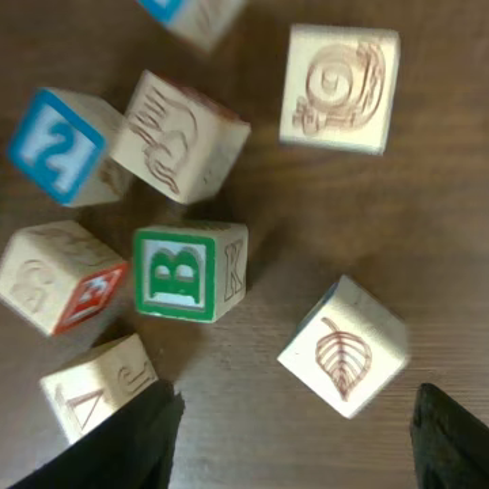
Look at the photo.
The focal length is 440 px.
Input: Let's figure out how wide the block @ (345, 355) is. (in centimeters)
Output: 3.2 cm
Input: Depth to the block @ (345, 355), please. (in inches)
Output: 5.4 in
